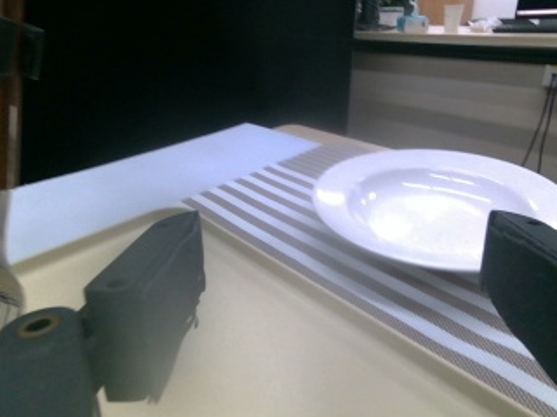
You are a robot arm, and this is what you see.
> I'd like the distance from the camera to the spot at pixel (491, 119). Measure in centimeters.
About 132.0 centimeters.
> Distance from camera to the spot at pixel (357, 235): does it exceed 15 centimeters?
Yes.
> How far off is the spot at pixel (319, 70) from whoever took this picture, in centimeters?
About 120.6 centimeters.
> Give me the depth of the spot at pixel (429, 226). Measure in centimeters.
About 32.0 centimeters.
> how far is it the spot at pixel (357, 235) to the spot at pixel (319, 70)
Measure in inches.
About 41.0 inches.
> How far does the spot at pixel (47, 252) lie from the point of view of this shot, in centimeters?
About 31.6 centimeters.
